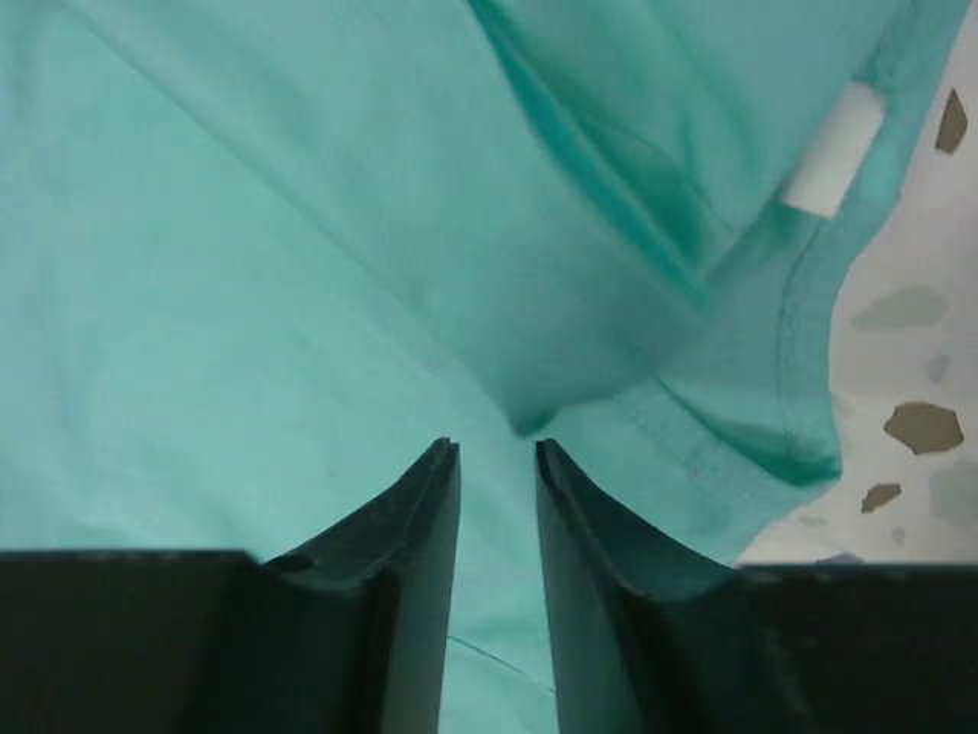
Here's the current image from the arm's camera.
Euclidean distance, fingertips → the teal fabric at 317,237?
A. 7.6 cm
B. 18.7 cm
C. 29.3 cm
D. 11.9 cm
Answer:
A
